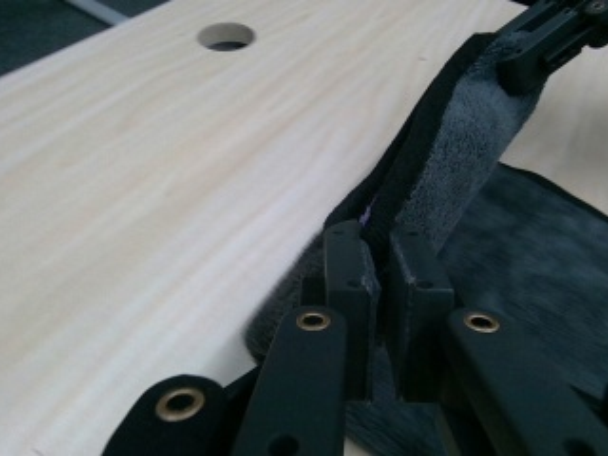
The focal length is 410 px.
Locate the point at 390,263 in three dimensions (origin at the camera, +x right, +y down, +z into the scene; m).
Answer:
(0.020, 0.008, 0.094)

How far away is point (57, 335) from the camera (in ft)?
0.656

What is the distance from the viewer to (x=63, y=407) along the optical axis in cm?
18.0

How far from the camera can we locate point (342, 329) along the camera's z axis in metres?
0.069

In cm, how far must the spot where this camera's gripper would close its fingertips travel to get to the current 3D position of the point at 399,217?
1.7

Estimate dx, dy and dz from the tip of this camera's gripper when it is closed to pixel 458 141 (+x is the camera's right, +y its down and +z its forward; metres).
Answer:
(0.043, -0.042, 0.046)

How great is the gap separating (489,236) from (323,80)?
0.181 m

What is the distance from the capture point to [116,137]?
0.285 m

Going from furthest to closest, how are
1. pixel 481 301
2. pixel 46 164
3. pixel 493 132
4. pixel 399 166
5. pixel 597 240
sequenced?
pixel 46 164 > pixel 597 240 > pixel 481 301 > pixel 493 132 > pixel 399 166

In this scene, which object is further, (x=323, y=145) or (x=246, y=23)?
(x=246, y=23)

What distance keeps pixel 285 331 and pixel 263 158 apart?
21.5 cm

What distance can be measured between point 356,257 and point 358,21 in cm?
36.2

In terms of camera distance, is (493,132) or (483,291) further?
(483,291)

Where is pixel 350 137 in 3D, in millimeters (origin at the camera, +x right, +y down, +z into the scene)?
(33, -63, 287)

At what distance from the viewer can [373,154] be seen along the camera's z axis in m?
0.277

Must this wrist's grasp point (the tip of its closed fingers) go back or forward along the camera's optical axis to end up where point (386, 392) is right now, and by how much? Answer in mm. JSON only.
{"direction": "forward", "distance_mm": 65}

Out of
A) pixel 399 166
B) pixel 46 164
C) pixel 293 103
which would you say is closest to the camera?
pixel 399 166

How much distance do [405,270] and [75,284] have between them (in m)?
0.192

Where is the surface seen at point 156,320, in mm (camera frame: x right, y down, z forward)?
(-70, 44, 204)

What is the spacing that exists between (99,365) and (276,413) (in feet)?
0.552

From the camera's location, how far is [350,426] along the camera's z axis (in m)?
0.173

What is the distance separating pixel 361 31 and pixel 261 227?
0.241 m

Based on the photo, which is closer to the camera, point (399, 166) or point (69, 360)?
point (399, 166)

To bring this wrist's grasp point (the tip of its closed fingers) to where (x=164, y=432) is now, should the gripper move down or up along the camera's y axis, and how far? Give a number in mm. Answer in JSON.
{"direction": "down", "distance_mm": 18}

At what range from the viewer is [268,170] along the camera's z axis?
267 mm

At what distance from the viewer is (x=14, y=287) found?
0.707 feet

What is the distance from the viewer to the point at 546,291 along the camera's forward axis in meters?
0.209
